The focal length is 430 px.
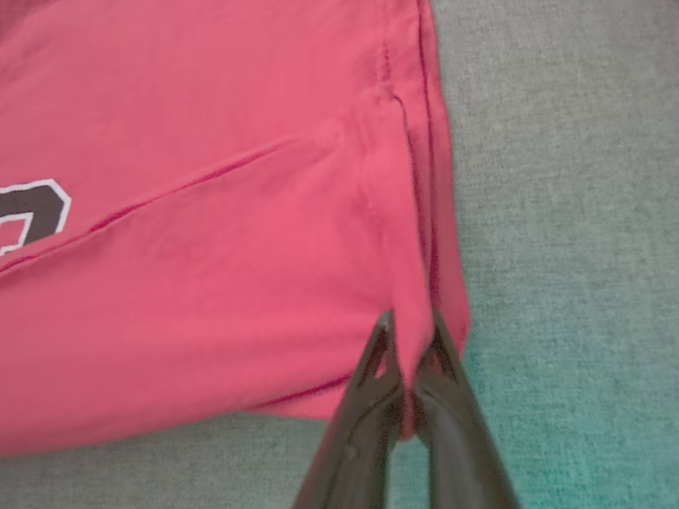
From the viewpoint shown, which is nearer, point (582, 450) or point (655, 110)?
point (582, 450)

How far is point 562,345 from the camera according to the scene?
4.28 inches

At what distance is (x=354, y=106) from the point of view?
0.155 metres

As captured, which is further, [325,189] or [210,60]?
[210,60]

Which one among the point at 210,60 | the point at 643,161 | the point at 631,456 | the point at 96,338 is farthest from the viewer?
the point at 210,60

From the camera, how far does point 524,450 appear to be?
10.2cm

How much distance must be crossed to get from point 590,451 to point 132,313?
0.460 ft

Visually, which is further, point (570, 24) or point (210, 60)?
point (210, 60)

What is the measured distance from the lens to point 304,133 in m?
0.156

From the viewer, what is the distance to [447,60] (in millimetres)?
159

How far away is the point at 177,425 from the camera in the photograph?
134 mm

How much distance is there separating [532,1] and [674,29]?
0.052 meters

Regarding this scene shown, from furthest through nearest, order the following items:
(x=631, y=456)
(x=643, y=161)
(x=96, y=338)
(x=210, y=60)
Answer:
(x=210, y=60), (x=96, y=338), (x=643, y=161), (x=631, y=456)

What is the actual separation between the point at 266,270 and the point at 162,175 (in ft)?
0.205

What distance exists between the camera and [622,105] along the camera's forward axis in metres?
0.131

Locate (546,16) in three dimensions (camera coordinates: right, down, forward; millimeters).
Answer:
(77, -89, 156)

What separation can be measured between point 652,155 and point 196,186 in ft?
0.490

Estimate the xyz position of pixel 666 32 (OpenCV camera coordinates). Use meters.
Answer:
(0.113, -0.079, 0.138)

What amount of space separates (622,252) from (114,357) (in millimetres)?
154

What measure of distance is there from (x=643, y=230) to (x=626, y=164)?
2.3 cm

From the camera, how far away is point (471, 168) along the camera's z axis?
0.451 ft

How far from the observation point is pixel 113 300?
5.91 inches

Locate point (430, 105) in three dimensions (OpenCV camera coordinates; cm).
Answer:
(3.1, -5.1, 14.8)
